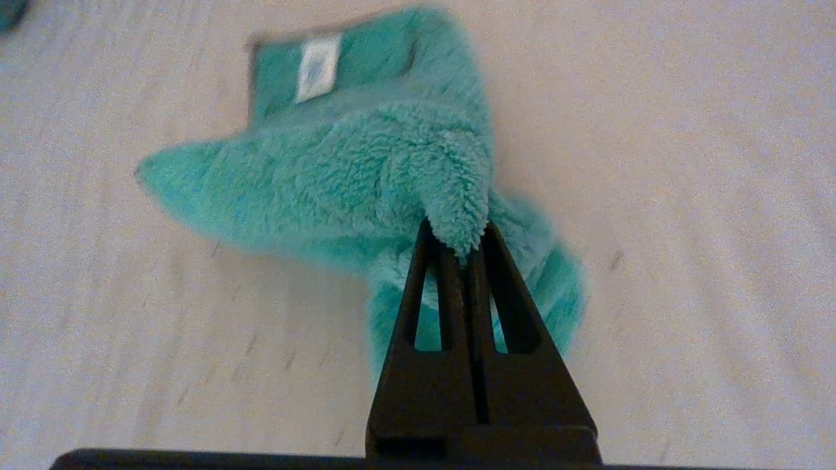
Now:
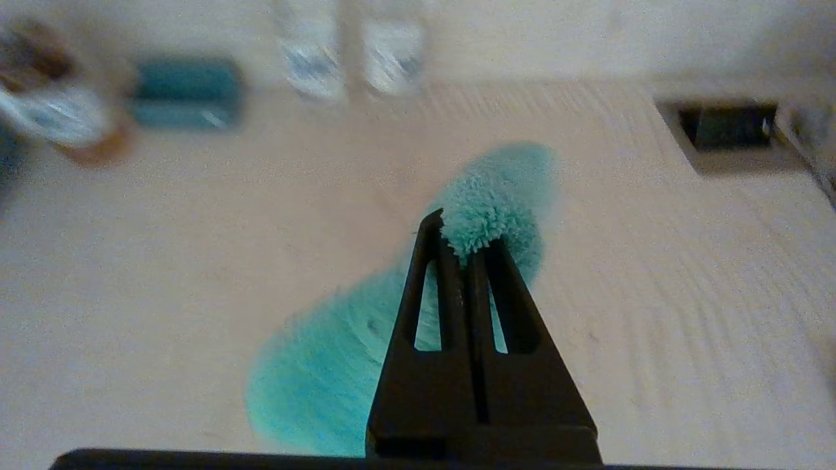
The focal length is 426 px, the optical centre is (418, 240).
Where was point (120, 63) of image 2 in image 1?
out of view
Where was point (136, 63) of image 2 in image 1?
out of view
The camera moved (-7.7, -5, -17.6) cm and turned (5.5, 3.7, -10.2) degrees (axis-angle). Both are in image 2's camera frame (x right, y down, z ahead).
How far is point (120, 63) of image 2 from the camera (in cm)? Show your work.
In image 1: out of view, so can't triangulate
Estimated depth ≈ 53.6 cm
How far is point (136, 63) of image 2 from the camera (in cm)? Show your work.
In image 1: out of view, so can't triangulate
Estimated depth ≈ 53.7 cm
